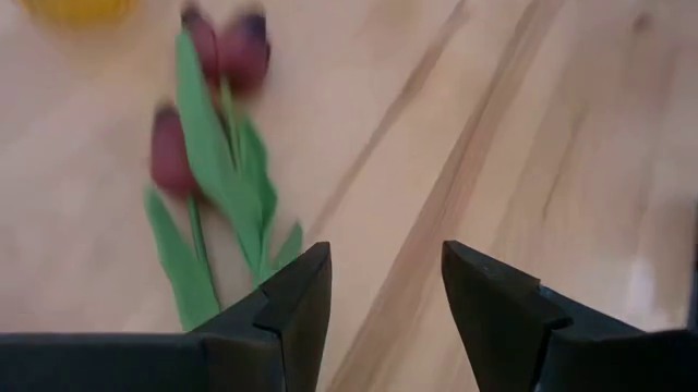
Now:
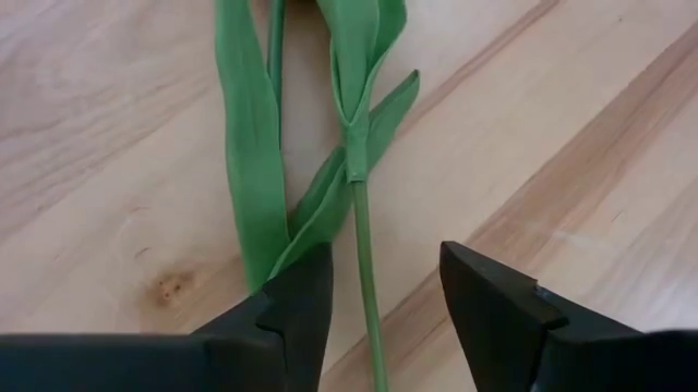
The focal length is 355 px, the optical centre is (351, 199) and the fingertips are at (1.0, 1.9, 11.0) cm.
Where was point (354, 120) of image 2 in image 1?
[261, 268]
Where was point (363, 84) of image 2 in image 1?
[263, 243]
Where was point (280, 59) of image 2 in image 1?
[202, 240]
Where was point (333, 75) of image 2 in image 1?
[241, 244]
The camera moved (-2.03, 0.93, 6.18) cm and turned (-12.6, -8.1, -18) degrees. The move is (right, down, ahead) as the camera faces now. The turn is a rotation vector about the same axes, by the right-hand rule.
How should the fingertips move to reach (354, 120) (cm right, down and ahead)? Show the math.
In image 1: (261, 268)
Lens distortion: small
With the camera's turn undone = (261, 268) rotated by (12.6, 8.1, 18) degrees = (309, 167)
Parallax in y = 167 − 120 = 47 px
Pixels from centre = 167 − 199 = -32 px
Depth = (focal length × move down − pixels from centre × move ahead) ÷ parallax = (355 × 0.93 − (-32) × 6.18) ÷ 47 = (330.15 − (-197.76)) ÷ 47 = 527.91 ÷ 47 = 11.2 cm
Right of the camera = (x − centre x) × depth ÷ focal length = (354 − 351) × 11.2 ÷ 355 = 0.1 cm
Down from the camera = (y − centre y) × depth ÷ focal length = (120 − 199) × 11.2 ÷ 355 = -2.5 cm
Offset = (right, down, depth) − fingertips = (0.1, -2.5, 11.2) − (1.0, 1.9, 11.0) = (-0.9, -4.4, 0.2) cm
Between the fingers? no
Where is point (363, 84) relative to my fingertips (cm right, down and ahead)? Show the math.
In image 1: (263, 243)
Lens distortion: small
With the camera's turn undone = (263, 243) rotated by (12.6, 8.1, 18) degrees = (317, 145)
Parallax in y = 145 − 84 = 61 px
Pixels from centre = 145 − 199 = -54 px
Depth = (focal length × move down − pixels from centre × move ahead) ÷ parallax = (355 × 0.93 − (-54) × 6.18) ÷ 61 = (330.15 − (-333.72)) ÷ 61 = 663.87 ÷ 61 = 10.9 cm
Right of the camera = (x − centre x) × depth ÷ focal length = (363 − 351) × 10.9 ÷ 355 = 0.4 cm
Down from the camera = (y − centre y) × depth ÷ focal length = (84 − 199) × 10.9 ÷ 355 = -3.5 cm
Offset = (right, down, depth) − fingertips = (0.4, -3.5, 10.9) − (1.0, 1.9, 11.0) = (-0.6, -5.4, -0.1) cm
Between the fingers? no
